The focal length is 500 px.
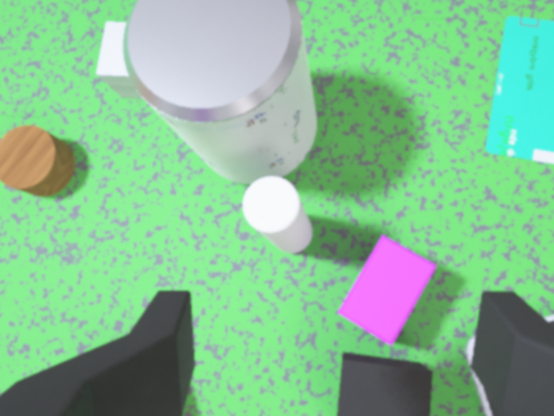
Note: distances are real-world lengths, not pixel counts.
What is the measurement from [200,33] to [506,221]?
190 mm

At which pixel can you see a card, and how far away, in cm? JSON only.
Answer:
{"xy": [545, 92], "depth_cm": 28.3}

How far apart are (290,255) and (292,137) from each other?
0.07 metres

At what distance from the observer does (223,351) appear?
280mm

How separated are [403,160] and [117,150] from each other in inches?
6.89

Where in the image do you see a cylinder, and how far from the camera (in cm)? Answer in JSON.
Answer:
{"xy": [277, 213], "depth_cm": 20.6}

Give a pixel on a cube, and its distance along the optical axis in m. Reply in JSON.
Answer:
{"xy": [383, 402], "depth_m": 0.226}

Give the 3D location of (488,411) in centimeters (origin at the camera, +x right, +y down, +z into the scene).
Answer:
(10.6, 10.2, 24.9)

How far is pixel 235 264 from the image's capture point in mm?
289

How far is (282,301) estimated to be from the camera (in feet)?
0.92

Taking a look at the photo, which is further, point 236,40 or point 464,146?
point 464,146

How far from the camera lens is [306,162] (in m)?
0.29

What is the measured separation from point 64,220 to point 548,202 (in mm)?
282

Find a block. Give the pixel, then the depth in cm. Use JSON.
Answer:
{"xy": [387, 289], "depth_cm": 23.5}

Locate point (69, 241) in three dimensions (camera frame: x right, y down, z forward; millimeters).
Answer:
(-126, 21, 306)

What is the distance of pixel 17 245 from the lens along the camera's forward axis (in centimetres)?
31.0

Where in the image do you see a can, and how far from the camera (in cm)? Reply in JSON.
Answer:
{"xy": [225, 64], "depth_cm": 19.3}

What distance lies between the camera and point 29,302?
0.989ft

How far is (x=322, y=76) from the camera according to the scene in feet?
1.00

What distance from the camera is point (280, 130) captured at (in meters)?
0.23

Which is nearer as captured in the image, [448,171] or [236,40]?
[236,40]

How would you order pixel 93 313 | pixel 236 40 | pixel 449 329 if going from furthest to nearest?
pixel 93 313 > pixel 449 329 > pixel 236 40
